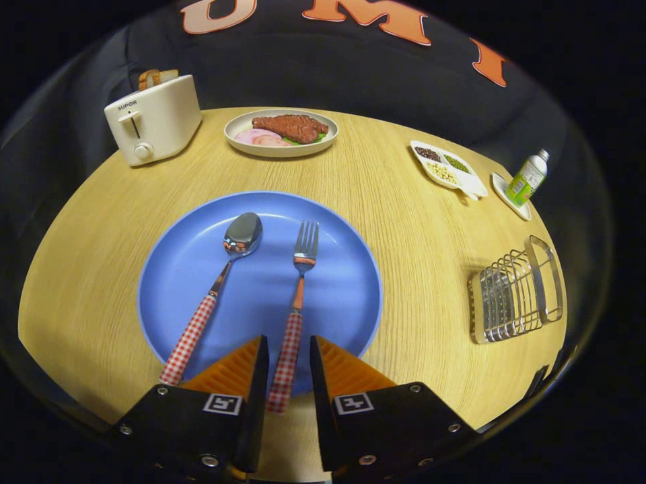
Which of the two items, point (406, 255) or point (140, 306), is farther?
point (406, 255)

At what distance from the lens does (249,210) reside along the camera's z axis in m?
0.220

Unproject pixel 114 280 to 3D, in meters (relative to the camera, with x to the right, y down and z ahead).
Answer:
(-0.229, 0.048, 0.158)

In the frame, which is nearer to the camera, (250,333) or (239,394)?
(239,394)

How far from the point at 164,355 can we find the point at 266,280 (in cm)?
11.7

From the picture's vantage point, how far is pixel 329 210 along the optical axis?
8.47 inches

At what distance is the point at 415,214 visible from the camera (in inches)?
10.96

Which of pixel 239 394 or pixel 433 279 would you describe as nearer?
pixel 239 394

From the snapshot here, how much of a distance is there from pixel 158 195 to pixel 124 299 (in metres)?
0.173

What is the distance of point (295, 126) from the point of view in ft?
1.116

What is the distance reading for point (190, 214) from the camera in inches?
7.17

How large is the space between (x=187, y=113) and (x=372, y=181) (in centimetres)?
36.4

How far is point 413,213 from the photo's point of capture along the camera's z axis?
280mm

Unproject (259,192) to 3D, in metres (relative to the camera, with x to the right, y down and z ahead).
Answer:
(-0.063, -0.059, 0.213)

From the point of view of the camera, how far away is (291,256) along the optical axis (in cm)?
20.5

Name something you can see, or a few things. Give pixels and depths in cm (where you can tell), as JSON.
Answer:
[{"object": "wire cutlery holder", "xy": [516, 289]}, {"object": "spoon", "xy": [220, 279], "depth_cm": 16.6}, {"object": "fork", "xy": [297, 302], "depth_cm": 16.7}, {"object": "blue plate", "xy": [338, 296], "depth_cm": 18.6}, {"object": "cream toaster", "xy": [155, 119], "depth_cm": 21.1}, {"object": "small green-labelled bottle", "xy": [526, 178]}]

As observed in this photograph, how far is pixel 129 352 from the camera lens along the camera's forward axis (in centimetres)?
12.1

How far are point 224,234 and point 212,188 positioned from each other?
0.102 meters
